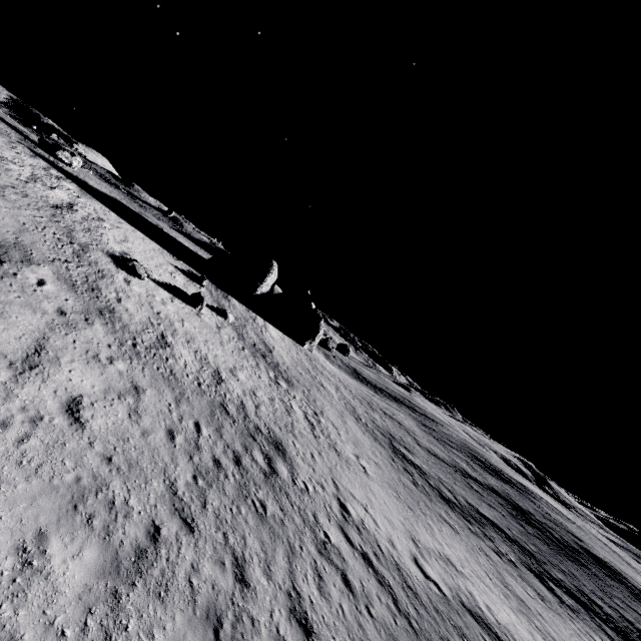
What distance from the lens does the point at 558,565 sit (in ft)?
99.4

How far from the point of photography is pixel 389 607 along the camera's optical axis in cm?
1163

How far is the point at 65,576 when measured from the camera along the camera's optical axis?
5.94 m

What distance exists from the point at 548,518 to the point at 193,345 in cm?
5324

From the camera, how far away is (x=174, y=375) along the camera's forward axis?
15180 millimetres

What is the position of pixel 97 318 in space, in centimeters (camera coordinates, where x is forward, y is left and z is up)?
(1400, 973, 7)

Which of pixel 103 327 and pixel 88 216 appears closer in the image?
pixel 103 327

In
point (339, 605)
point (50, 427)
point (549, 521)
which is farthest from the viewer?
point (549, 521)

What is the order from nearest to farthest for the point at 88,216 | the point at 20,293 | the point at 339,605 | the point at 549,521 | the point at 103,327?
the point at 339,605
the point at 20,293
the point at 103,327
the point at 88,216
the point at 549,521

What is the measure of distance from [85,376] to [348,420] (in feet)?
82.1

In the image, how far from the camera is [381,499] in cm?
2020

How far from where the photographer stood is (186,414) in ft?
43.4

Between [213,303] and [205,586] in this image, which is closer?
[205,586]

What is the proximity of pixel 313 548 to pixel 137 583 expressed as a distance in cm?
676

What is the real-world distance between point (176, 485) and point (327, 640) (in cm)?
593

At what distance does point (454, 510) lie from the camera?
91.0 feet

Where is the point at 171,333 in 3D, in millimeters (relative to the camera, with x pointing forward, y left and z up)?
(18812, 8730, -735)

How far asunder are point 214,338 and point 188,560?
1736 cm

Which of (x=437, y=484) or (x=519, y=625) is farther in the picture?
(x=437, y=484)

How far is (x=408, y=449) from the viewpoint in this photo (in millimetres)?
37406

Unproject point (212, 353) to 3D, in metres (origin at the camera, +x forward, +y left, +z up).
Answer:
(21.30, 7.15, -2.16)

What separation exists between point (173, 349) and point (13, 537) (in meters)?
12.0

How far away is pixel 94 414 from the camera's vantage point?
31.6 feet
